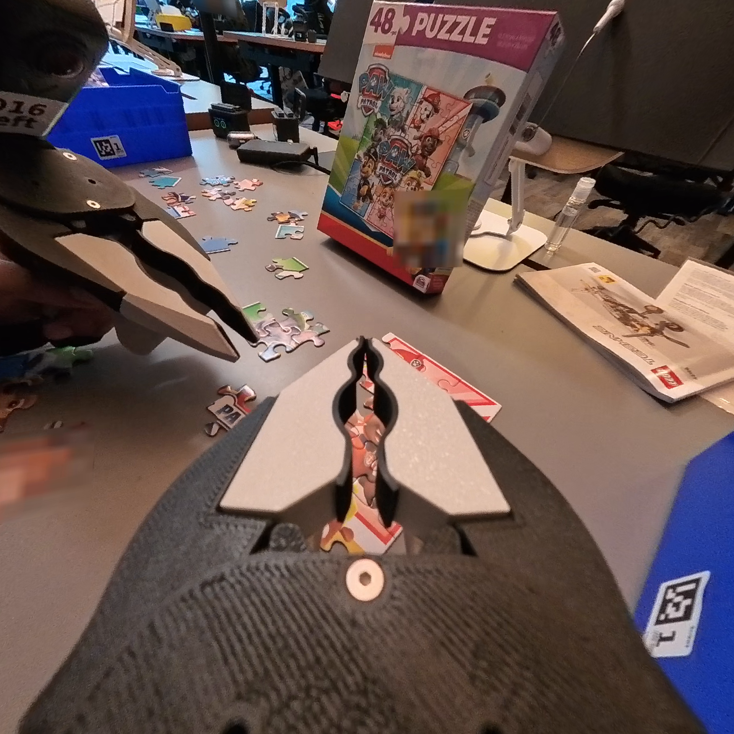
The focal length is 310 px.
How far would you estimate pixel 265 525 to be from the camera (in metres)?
0.06

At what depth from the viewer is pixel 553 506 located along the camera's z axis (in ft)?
0.21

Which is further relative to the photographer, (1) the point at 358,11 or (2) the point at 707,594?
(1) the point at 358,11

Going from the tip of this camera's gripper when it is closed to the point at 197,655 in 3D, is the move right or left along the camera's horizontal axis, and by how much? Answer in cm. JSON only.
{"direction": "left", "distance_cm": 2.3}

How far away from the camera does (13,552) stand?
6.27 inches

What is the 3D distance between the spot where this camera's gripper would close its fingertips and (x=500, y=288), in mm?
273

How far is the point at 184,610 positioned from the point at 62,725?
0.02 meters

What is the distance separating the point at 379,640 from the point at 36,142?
11.18 inches

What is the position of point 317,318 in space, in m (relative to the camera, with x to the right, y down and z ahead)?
(-0.049, -0.048, 0.303)

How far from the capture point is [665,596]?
0.483 feet

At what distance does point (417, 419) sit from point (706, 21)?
1.142 ft

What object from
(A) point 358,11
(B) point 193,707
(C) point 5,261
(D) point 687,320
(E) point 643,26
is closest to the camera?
(B) point 193,707

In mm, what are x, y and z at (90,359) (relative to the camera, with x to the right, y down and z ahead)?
(-222, -6, 247)

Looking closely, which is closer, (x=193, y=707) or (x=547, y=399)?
(x=193, y=707)

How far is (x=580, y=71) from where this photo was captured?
0.25 m

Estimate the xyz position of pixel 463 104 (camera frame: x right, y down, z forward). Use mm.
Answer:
(81, -220, 258)

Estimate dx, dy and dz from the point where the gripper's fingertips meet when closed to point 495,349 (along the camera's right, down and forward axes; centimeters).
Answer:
(12.1, -0.2, 13.7)

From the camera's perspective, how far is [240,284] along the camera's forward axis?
329 millimetres

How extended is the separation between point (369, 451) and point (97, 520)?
15.9 cm

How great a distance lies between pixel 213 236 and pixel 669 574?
503 mm

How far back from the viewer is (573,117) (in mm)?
259

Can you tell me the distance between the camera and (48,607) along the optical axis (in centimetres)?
14.6

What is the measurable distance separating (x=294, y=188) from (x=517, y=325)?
434mm

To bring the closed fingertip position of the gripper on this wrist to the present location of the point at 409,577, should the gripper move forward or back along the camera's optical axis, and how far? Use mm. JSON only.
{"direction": "back", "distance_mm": 102}

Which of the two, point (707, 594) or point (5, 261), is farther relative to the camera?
point (5, 261)

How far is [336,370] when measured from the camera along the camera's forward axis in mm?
108

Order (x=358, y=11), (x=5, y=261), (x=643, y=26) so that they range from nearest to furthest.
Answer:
1. (x=5, y=261)
2. (x=643, y=26)
3. (x=358, y=11)
